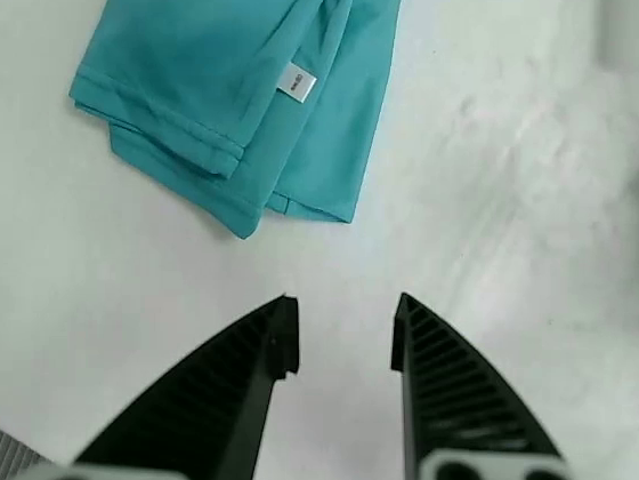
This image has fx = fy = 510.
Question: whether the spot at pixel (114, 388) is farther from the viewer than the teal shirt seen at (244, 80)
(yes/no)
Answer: Yes.

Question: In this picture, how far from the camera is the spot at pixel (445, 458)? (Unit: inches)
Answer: 3.1 inches.

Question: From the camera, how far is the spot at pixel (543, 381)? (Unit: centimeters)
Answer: 24.8 centimeters.

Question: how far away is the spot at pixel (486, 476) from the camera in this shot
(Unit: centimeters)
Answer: 7.4 centimeters.

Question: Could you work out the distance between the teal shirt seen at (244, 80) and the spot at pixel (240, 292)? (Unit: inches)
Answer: 4.2 inches.

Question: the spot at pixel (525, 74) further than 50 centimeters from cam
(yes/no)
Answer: No.

